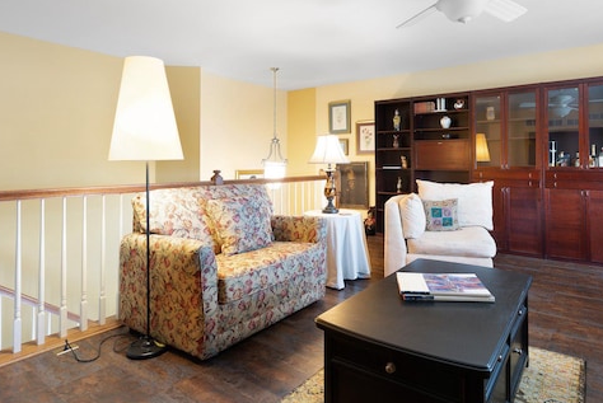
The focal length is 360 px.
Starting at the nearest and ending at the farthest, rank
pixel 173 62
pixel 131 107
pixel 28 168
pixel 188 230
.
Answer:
pixel 131 107 → pixel 188 230 → pixel 28 168 → pixel 173 62

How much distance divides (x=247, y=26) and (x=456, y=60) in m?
2.62

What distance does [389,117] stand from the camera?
199 inches

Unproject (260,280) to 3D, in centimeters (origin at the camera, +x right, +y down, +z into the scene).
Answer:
(-24, 47, 227)

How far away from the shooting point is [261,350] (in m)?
2.19

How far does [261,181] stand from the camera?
11.7ft

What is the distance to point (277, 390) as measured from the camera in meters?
1.80

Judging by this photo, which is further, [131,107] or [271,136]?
[271,136]

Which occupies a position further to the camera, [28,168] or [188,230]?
[28,168]

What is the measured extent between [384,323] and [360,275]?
203cm

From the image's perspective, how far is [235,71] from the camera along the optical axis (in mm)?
4977

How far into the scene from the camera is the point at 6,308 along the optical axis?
145 inches

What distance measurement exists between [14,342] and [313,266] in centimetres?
178

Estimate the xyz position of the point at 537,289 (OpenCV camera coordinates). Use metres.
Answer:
(2.00, 0.74, 2.92)

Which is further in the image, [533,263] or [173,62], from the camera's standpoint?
[173,62]

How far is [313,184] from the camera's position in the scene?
4680 mm

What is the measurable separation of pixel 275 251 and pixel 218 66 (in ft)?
10.4

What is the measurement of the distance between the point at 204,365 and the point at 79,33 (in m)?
3.45

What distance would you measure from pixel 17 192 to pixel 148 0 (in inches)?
69.4

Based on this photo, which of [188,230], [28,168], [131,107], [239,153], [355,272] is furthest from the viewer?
[239,153]

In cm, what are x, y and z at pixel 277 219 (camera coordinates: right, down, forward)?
(-18, 14, 304)

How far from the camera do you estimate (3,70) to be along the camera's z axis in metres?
3.68

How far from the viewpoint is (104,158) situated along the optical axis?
4480mm
